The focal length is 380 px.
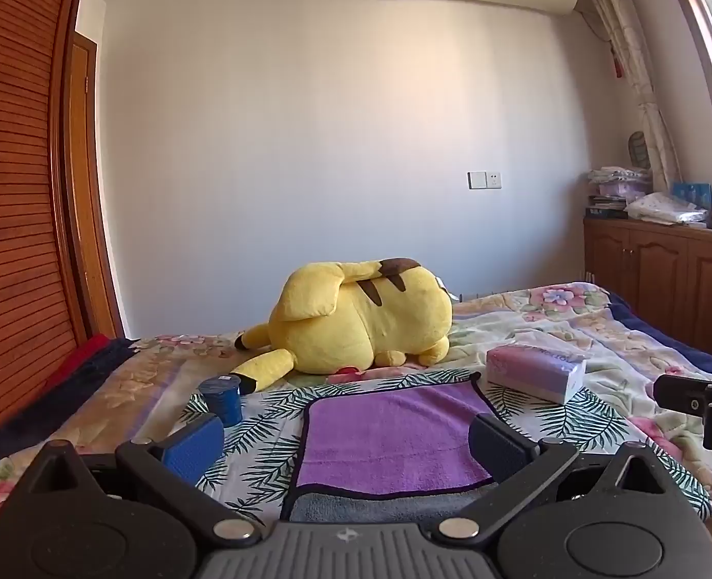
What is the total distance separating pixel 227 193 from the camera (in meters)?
1.707

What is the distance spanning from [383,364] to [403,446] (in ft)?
1.063

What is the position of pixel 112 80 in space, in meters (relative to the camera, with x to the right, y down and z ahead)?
(-1.299, -1.179, 1.528)

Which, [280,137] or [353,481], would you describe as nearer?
[353,481]

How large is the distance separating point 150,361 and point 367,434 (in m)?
0.594

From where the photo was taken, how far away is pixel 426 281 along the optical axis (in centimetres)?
78.7

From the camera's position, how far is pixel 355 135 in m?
1.686

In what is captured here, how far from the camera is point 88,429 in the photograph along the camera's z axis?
502mm

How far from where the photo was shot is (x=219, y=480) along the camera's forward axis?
1.331 ft

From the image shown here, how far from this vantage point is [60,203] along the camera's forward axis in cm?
72.0

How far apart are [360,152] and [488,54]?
0.889 meters

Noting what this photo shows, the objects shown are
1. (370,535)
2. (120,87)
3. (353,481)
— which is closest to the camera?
(370,535)

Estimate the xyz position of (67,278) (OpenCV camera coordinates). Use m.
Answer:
(-0.710, -0.047, 0.744)

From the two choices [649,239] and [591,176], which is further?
[591,176]

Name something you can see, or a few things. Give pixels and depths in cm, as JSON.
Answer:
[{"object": "purple towel", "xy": [392, 440], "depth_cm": 46.5}, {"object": "bed", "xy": [576, 326], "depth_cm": 85.3}]

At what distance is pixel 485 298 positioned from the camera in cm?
107.9

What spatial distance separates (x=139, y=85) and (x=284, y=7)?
83.8 centimetres

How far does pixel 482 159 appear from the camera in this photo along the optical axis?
1721 millimetres
